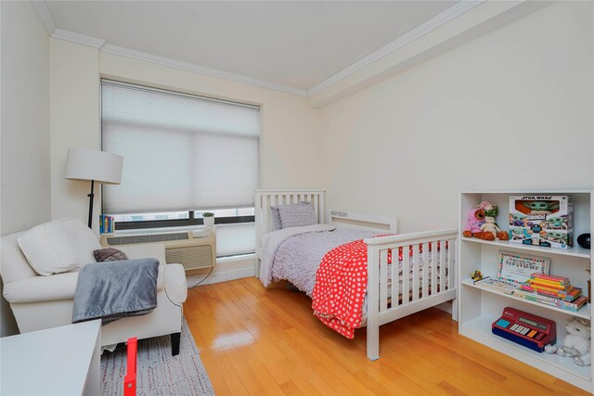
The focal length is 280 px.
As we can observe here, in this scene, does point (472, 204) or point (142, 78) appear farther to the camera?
point (142, 78)

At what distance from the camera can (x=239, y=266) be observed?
11.3ft

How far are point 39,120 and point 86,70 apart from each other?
0.69 metres

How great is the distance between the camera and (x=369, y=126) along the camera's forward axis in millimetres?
3146

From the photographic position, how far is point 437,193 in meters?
2.47

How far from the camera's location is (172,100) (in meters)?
3.13

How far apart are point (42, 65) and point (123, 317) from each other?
2.13 metres

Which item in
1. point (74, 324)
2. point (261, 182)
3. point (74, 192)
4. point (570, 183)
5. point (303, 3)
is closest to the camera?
point (74, 324)

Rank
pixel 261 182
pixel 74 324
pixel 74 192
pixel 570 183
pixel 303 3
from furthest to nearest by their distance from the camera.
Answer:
pixel 261 182 > pixel 74 192 > pixel 303 3 > pixel 570 183 > pixel 74 324

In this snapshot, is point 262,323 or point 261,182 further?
point 261,182

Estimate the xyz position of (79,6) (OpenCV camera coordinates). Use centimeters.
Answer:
(-165, -145, 210)

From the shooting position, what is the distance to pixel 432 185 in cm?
250

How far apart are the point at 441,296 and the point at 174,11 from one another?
303 cm

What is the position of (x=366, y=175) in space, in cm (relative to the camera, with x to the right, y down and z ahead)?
(80, -26, 321)

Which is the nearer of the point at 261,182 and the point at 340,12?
the point at 340,12

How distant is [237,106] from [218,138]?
504 millimetres

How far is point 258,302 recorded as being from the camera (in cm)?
267

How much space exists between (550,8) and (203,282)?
3.75 m

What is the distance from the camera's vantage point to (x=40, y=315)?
4.78 ft

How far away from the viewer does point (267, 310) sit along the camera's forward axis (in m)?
2.50

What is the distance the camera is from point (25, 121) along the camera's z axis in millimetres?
1899

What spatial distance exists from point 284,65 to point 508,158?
2.30 metres

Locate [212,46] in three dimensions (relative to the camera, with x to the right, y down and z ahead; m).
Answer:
(-0.82, -1.47, 2.69)
